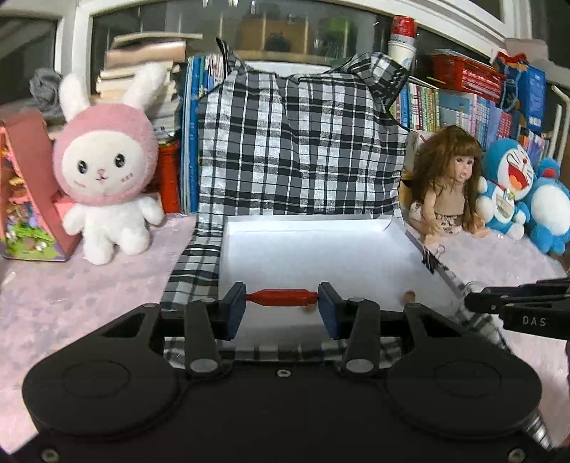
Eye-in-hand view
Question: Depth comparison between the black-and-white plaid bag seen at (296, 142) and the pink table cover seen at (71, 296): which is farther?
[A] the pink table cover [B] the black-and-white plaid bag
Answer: [B] the black-and-white plaid bag

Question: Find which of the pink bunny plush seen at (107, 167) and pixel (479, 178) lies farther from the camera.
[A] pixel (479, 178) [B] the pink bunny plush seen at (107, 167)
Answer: [A] pixel (479, 178)

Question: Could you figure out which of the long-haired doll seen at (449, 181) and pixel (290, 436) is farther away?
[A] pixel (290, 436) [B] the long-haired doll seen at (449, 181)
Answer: [B] the long-haired doll seen at (449, 181)

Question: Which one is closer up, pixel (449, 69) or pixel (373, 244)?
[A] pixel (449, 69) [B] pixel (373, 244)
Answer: [B] pixel (373, 244)

